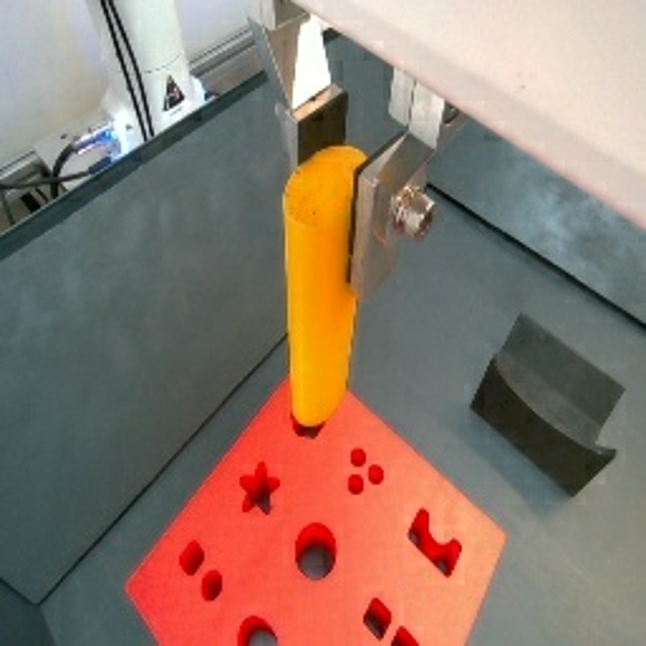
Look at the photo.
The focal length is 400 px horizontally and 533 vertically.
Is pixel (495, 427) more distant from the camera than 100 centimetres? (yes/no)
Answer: no
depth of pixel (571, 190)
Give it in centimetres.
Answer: Roughly 53.6 centimetres.
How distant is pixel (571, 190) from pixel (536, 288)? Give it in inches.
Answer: Just about 4.4 inches.
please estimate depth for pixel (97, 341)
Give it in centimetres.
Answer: I'd say 38.2 centimetres.
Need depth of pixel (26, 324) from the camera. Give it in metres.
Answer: It's roughly 0.350 metres from the lens.
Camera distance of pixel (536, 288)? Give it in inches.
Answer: Around 21.1 inches.
